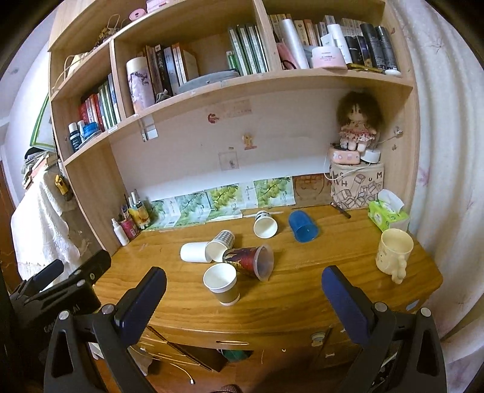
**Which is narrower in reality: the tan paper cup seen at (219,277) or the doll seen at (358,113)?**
The tan paper cup

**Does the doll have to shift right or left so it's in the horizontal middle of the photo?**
Left

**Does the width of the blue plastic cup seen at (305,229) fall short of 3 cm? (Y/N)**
N

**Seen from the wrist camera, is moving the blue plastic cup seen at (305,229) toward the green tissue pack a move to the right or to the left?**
Right

